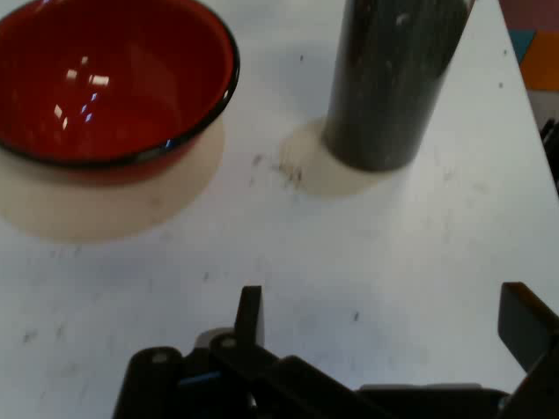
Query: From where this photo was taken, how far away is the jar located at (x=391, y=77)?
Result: 28.3 cm
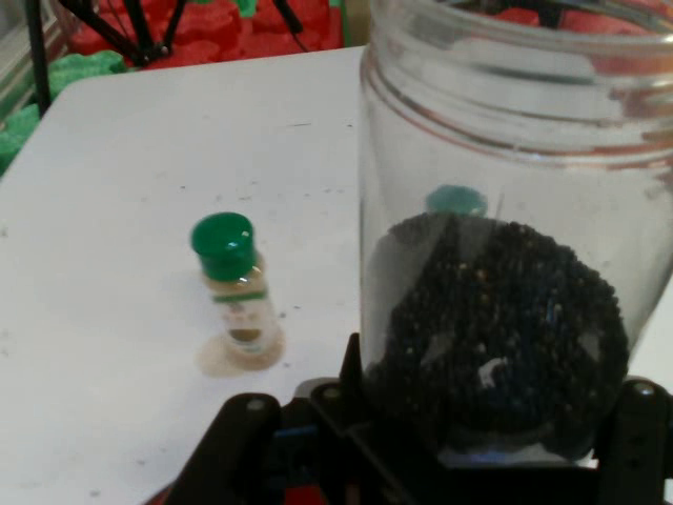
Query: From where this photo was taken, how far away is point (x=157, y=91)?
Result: 74.5 cm
